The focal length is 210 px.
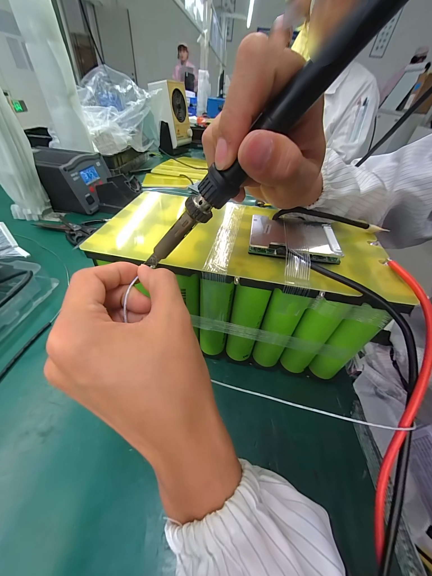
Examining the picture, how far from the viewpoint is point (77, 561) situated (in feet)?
0.51

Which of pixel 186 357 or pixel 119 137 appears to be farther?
pixel 119 137

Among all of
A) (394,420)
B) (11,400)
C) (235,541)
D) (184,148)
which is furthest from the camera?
(184,148)

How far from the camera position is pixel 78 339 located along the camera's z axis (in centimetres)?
9.9

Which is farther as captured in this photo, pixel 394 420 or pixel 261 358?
pixel 394 420

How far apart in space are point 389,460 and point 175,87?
1220 mm

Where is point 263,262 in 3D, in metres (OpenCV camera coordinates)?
(0.041, -0.023, 0.188)

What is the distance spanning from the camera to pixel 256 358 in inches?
10.38

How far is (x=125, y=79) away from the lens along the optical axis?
0.64 meters

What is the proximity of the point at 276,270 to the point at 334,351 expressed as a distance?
0.11 meters

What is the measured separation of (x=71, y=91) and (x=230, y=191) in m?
0.64

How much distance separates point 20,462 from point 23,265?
0.26 metres

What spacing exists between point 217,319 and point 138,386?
4.81 inches

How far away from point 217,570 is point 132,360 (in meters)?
0.09

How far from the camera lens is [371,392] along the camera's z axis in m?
0.41

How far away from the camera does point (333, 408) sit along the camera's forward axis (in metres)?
0.24

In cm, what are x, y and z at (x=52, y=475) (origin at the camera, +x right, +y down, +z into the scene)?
(-14.2, 16.3, 18.7)

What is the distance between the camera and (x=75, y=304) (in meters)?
0.11

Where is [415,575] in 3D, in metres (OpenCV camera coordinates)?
(0.145, 0.210, 0.157)

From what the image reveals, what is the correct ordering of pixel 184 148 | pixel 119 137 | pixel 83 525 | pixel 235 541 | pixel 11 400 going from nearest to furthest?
pixel 235 541, pixel 83 525, pixel 11 400, pixel 119 137, pixel 184 148

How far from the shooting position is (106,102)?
2.149ft

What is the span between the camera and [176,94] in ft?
2.94

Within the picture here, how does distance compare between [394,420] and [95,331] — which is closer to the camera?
[95,331]
